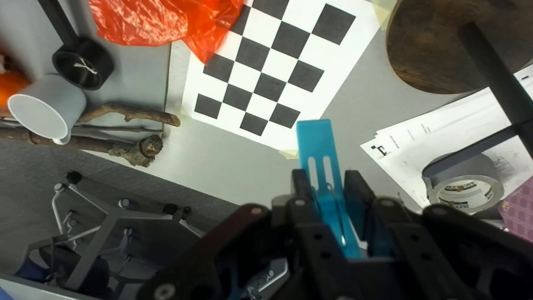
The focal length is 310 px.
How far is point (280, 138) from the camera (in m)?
0.531
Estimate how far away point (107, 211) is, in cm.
208.3
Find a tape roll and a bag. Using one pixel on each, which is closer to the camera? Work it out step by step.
Tape roll: at (468, 172), depth ≈ 45.3 cm
Bag: at (141, 21), depth ≈ 39.5 cm
Depths: 39.5 < 45.3
Closer to the camera: bag
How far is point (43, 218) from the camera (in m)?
2.765
